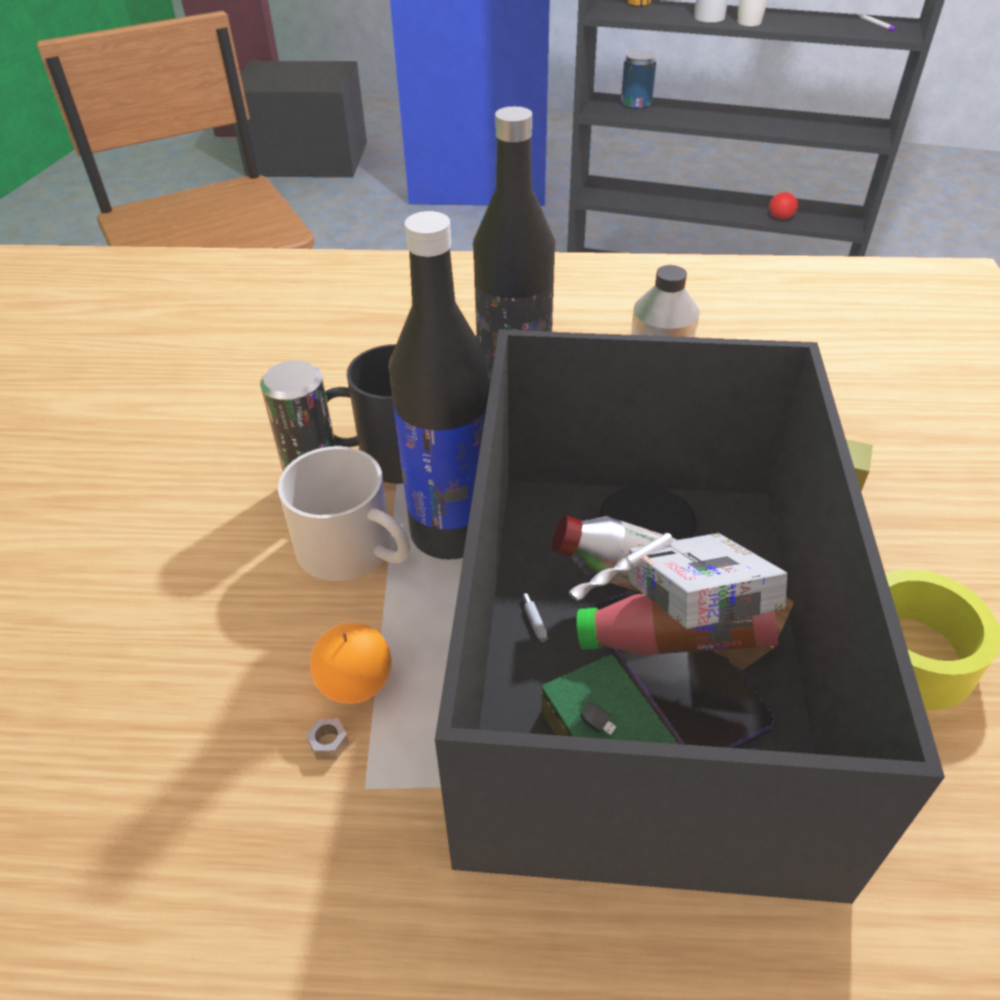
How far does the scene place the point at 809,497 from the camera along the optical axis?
2.218ft

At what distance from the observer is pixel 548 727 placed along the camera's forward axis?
64.6 cm

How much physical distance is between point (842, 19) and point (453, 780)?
235.4 cm

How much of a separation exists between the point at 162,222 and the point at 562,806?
6.632 ft

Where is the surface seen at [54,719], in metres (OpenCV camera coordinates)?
(-0.340, 0.167, 0.660)

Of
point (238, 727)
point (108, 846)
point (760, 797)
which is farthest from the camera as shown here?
point (238, 727)

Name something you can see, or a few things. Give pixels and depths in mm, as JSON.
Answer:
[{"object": "bottle", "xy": [664, 633], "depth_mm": 612}, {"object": "nut", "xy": [323, 730], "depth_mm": 643}]

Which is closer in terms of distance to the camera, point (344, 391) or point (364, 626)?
point (364, 626)

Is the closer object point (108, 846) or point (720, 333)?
point (108, 846)

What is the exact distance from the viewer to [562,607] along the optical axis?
0.725 metres

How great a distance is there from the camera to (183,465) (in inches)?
33.89

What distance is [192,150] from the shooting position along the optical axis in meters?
3.510

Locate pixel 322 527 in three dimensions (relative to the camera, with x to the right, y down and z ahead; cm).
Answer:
(-14.4, 2.2, 70.3)

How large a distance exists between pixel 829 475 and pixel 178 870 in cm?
52.8

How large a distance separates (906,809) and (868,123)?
7.707ft

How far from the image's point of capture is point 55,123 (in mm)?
3409

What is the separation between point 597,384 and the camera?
744 millimetres

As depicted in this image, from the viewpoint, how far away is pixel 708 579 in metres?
0.561
